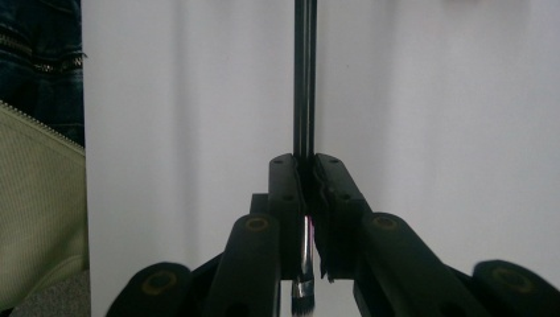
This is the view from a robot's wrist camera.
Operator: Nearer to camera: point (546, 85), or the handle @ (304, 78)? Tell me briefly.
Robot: Weighing point (546, 85) against the handle @ (304, 78) for camera distance, the nearer is the handle @ (304, 78).
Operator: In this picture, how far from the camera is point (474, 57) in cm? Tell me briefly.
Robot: Along the camera's viewing axis, point (474, 57) is 24 centimeters out.
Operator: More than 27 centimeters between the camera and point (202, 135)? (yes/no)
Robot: no
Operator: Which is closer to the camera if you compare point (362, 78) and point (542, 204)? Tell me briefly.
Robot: In the comparison between point (362, 78) and point (542, 204), the closer to the camera is point (362, 78).
